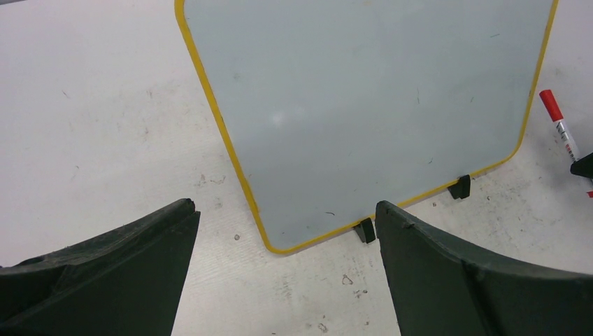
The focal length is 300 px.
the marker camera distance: 38 cm
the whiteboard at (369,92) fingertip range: 17 cm
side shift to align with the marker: 32 cm to the right
